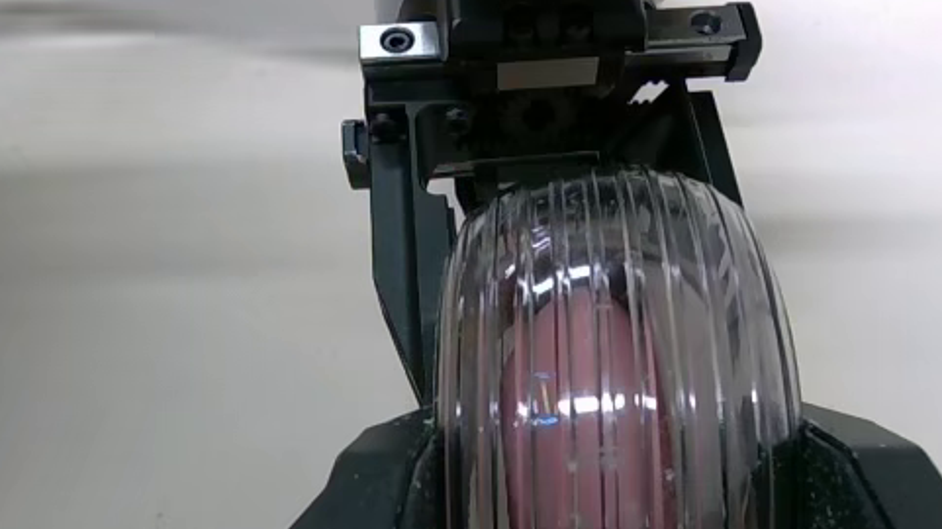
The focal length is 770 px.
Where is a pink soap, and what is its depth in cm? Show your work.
Position in the image: (584, 428)
Opposite edges: (506, 459), (668, 444)
Apparent size = sqrt((668 - 506)**2 + (459 - 444)**2) = 163 px
Physical size ~ 1.7 cm
Depth = focal length * physical size / apparent size = 770 * 1.7 / 163 = 8.0 cm
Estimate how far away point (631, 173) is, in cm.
10.2
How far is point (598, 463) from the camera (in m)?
0.08
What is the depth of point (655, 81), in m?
0.14
